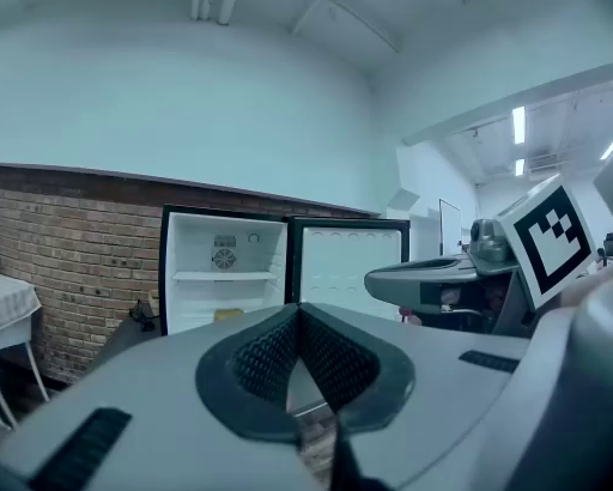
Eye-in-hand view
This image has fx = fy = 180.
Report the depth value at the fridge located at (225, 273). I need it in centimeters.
approx. 63.6 centimeters
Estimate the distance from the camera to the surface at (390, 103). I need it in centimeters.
approx. 153.4 centimeters
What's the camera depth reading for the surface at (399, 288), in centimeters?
approx. 16.2 centimeters
